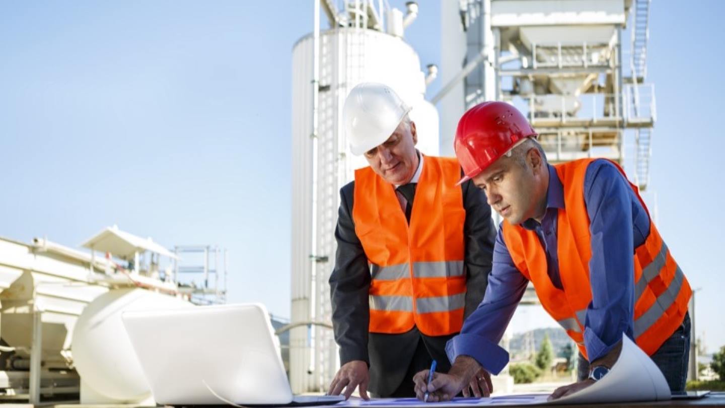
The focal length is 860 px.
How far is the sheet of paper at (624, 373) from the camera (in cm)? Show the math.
Opposite edges: (548, 399), (671, 395)
Actual size ≈ 26.4 cm
Apparent size = √((671 - 548)² + (399 - 395)²) = 123 px
Depth = focal length · actual size / apparent size = 860 · 26.4 / 123 = 184.6 cm
